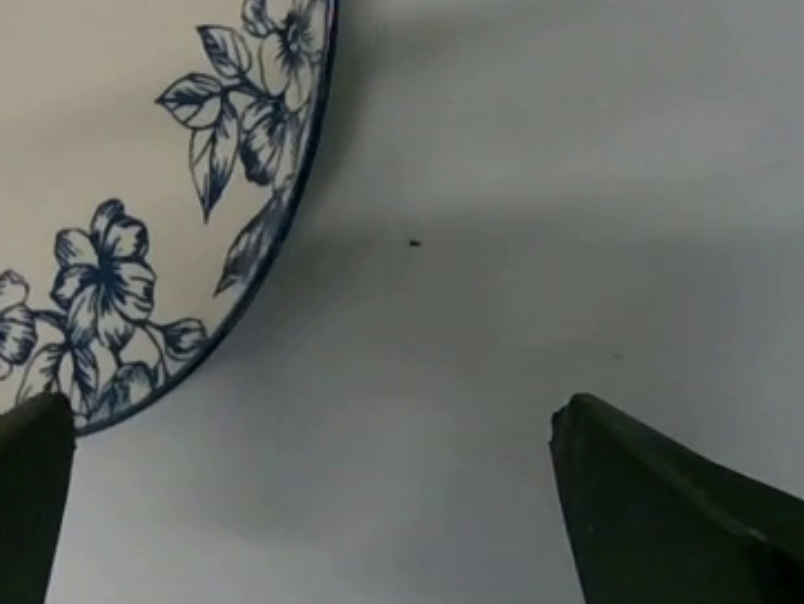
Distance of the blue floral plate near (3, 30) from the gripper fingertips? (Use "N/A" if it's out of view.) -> About 0.137 m.
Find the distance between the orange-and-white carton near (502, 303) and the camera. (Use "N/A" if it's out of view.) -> N/A
